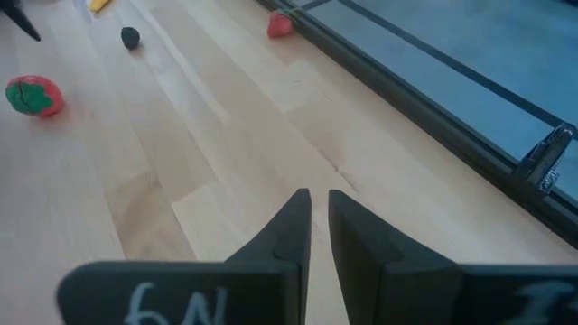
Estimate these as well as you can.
Tell me the distance from the viewpoint to the spot at pixel x=49, y=55. -> 0.401 m.
Estimate the distance that separates the spot at pixel x=233, y=185 and the spot at pixel x=47, y=272. -> 0.156 m.
Give me the range from the camera to the spot at pixel x=270, y=128. -> 0.304 m.
the depth at the spot at pixel x=489, y=60? -> 1.632 m.
